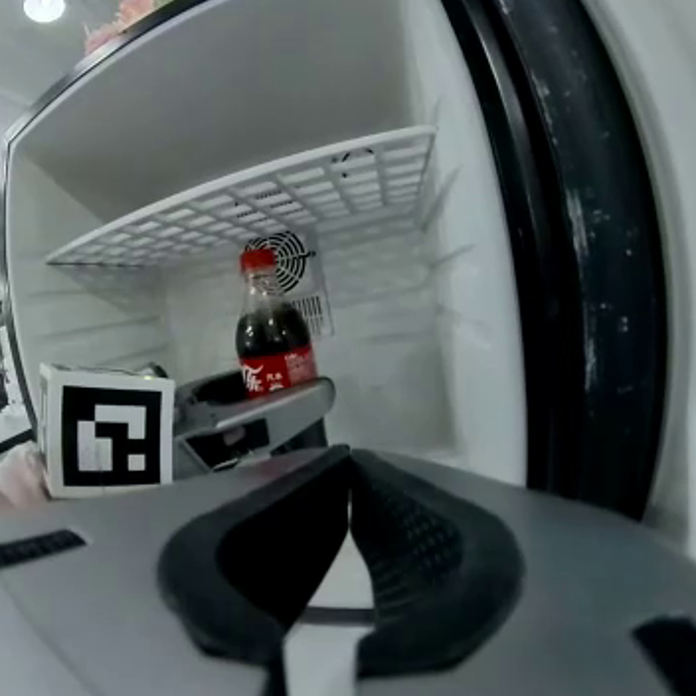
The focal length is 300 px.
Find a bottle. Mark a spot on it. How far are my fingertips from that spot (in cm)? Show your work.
Where the fingertips would meet: pixel (345, 446), depth ≈ 10.7 cm
Bottle: pixel (273, 335), depth ≈ 22.5 cm
Ahead = object depth - fingertip depth = 22.5 - 10.7 = 11.8 cm
Right of the fingertips ≈ -6.3 cm
Down from the fingertips ≈ -3.0 cm
Total distance = √(ahead² + right² + down²) = √(11.8² + (-6.3)² + (-3.0)²) = 13.7 cm
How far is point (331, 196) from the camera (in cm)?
25.4
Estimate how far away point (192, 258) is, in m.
0.360
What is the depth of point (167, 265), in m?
0.363
